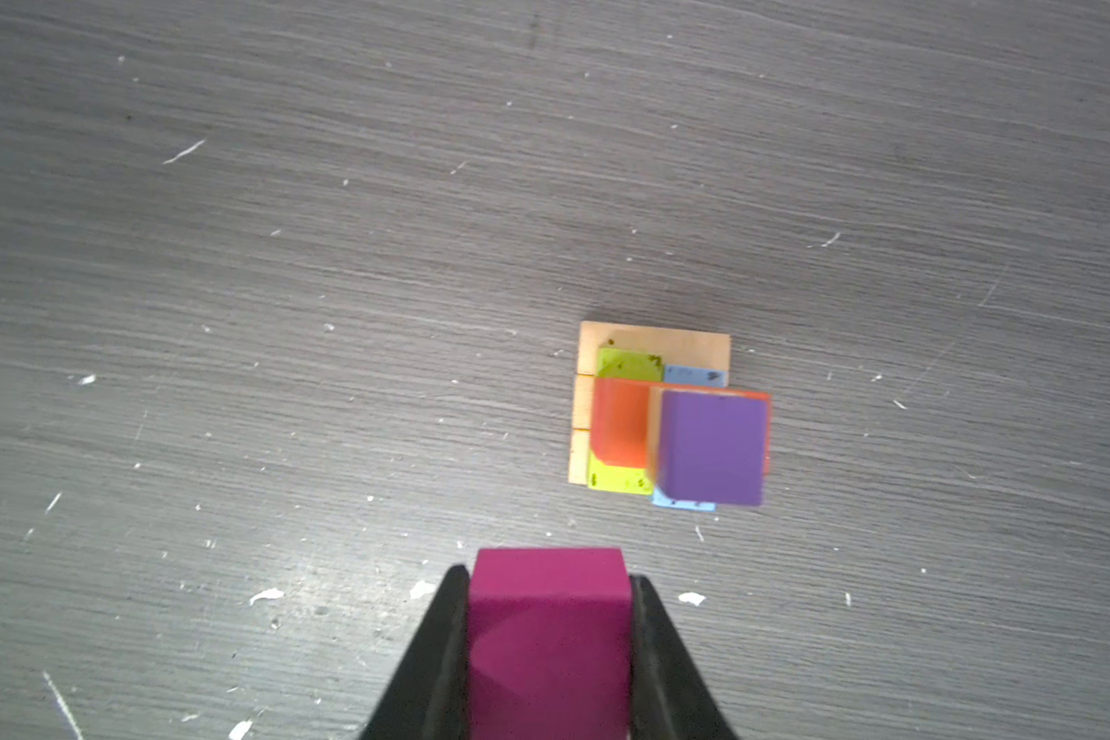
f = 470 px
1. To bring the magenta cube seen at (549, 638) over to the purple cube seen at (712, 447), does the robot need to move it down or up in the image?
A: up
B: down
A
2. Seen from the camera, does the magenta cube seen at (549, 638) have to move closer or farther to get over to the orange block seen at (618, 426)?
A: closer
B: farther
B
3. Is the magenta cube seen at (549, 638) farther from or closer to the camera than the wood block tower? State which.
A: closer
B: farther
A
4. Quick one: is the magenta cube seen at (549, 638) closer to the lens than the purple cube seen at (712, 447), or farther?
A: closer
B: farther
A
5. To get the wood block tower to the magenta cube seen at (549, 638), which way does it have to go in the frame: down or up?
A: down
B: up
A
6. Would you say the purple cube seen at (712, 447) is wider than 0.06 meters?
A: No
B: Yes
A
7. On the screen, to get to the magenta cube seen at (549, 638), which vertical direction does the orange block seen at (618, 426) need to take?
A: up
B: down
B
